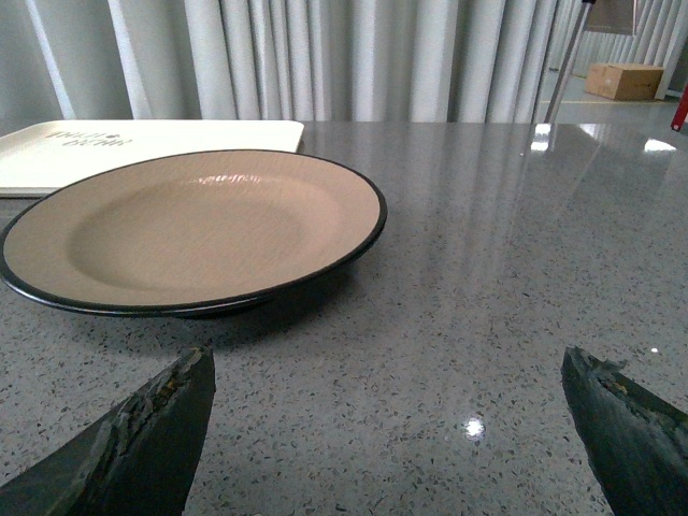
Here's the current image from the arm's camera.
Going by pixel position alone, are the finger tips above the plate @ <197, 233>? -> no
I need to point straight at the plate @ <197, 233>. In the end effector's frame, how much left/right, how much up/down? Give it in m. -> left by 0.110 m; down by 0.061 m
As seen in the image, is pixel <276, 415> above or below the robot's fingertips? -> below
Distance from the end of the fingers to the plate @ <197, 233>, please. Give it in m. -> ~0.229 m
